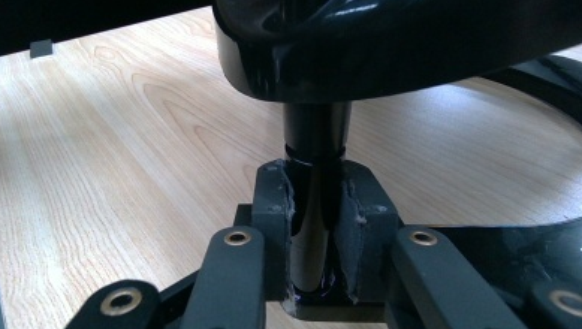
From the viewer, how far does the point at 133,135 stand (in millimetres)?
222

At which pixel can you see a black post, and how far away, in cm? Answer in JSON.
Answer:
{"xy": [316, 133], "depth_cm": 8.3}

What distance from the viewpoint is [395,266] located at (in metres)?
0.072

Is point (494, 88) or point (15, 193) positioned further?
point (494, 88)

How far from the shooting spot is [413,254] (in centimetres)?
6.6

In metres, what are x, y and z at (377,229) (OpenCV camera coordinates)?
(0.020, 0.015, 0.076)

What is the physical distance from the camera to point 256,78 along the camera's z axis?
6.7 cm

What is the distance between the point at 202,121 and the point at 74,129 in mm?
92

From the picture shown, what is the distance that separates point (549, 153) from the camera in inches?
8.00

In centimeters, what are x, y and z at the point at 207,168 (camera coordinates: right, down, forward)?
(-5.0, 0.2, 19.5)

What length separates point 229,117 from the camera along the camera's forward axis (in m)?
0.237

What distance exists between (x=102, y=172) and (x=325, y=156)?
163mm

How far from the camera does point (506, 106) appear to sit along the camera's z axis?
0.801 ft

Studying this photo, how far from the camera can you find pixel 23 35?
379 mm

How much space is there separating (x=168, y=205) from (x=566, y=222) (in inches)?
7.49

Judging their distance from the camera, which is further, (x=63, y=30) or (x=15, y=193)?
(x=63, y=30)

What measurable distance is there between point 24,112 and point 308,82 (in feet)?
0.919

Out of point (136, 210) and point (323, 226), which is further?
point (136, 210)
